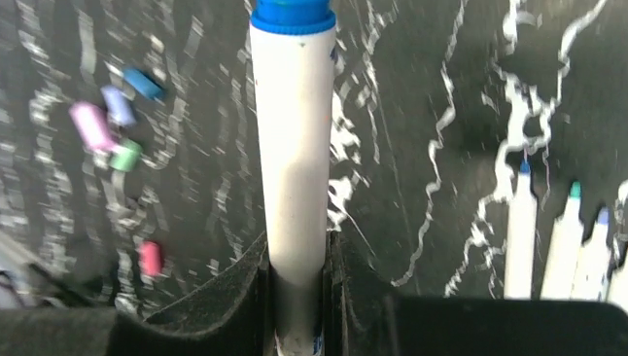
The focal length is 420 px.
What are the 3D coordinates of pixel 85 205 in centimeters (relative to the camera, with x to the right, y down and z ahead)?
(-24.2, 2.9, 45.0)

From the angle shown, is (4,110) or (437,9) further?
(4,110)

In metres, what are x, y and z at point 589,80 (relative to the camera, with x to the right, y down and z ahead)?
(0.121, -0.043, 0.181)

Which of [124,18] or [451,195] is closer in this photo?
[451,195]

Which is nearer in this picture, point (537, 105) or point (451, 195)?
point (537, 105)

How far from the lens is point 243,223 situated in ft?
1.066

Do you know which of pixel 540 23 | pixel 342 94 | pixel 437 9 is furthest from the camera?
pixel 342 94

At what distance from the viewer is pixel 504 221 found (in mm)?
217

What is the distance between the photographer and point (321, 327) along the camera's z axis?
0.382ft

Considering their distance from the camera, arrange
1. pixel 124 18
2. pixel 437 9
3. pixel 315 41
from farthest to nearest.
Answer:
pixel 124 18
pixel 437 9
pixel 315 41

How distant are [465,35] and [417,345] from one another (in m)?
0.203

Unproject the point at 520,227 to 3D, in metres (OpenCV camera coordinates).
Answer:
(0.106, 0.025, 0.212)

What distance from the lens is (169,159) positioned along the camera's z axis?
35.3cm

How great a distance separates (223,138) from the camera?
0.313m

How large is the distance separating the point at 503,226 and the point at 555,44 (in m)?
0.092

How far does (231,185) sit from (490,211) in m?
0.186

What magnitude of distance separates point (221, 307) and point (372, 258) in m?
0.200

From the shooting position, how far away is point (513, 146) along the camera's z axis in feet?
0.674

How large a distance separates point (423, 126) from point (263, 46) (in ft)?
0.547

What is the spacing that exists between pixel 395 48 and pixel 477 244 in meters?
0.116

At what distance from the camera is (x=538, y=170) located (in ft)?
0.662

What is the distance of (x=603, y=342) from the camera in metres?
0.031

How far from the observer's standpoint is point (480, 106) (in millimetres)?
209
